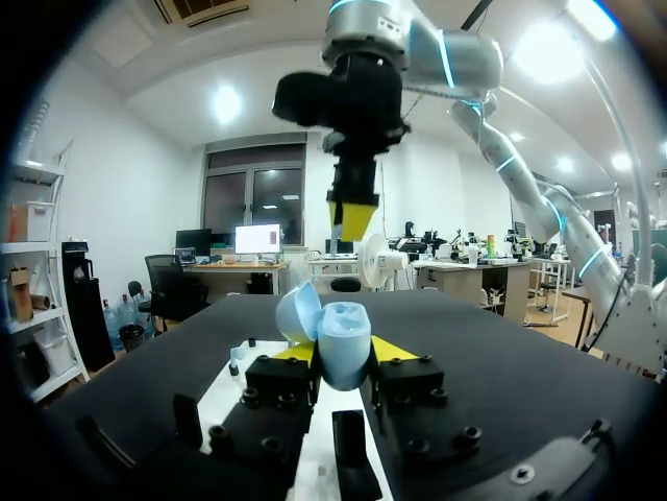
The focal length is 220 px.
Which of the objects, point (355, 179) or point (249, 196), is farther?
point (249, 196)

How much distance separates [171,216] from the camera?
2227mm

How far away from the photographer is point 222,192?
2.795 metres

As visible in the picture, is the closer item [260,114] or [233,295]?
[233,295]

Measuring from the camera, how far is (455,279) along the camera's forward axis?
1354mm

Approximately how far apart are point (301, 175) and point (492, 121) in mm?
2747

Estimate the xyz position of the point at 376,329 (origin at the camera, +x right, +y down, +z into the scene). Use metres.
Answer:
(0.060, 0.132, 0.373)

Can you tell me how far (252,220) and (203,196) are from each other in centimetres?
94.9

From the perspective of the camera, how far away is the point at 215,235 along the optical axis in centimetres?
272.0

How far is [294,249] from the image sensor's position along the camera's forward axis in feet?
8.674

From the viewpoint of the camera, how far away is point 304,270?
260.9 cm

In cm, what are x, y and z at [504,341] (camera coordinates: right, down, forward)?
(25.2, 13.5, 25.3)

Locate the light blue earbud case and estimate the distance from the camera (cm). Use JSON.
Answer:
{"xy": [341, 344], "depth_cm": 8.1}

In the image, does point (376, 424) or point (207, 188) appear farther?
point (207, 188)

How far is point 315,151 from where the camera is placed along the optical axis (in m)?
2.744

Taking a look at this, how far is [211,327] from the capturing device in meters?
0.355

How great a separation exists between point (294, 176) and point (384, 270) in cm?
220.3

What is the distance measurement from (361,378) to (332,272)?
7.240 feet
